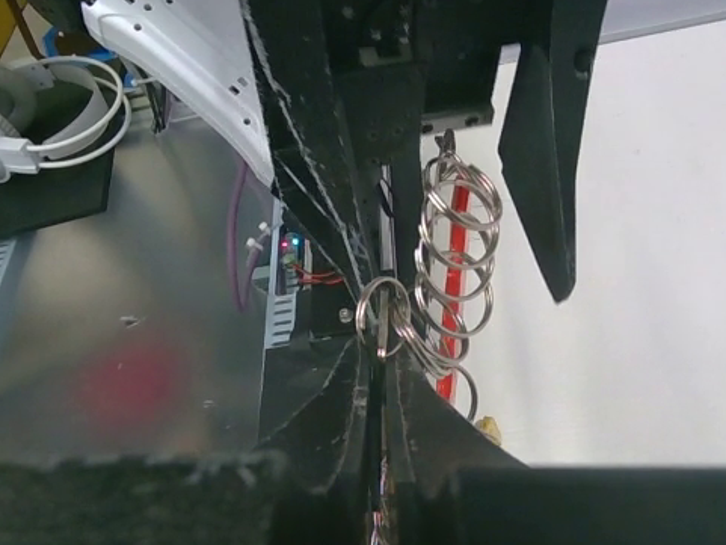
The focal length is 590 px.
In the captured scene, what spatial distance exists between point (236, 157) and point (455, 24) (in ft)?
1.825

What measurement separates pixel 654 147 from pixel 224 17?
0.422 meters

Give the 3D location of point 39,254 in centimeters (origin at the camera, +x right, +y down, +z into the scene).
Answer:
(-38.0, -2.1, 70.5)

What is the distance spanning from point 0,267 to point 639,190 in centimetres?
71.4

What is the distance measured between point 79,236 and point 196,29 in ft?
1.155

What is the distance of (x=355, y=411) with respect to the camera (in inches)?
3.80

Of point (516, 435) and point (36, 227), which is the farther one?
point (36, 227)

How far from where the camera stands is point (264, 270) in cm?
61.3

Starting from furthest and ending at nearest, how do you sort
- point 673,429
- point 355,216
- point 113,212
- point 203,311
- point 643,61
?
point 113,212 > point 643,61 > point 203,311 > point 673,429 > point 355,216

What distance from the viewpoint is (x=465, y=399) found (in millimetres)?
485

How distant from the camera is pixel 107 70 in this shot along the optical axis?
77.3 cm

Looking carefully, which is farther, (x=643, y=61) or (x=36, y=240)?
(x=36, y=240)

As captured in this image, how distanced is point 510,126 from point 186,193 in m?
0.547

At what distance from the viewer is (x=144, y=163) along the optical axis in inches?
29.56

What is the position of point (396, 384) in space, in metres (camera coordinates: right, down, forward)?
(0.006, 0.021, 0.110)

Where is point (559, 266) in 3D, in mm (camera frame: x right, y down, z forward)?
(70, -2, 207)

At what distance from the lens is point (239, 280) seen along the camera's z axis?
0.611 metres

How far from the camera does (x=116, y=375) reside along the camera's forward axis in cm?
58.1

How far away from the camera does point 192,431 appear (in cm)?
52.7

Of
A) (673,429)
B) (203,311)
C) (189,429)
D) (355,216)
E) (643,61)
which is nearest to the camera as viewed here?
(355,216)

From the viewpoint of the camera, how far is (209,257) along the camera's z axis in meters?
0.638

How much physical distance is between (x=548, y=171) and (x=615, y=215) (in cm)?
38.6

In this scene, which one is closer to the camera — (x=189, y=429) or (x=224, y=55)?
(x=224, y=55)
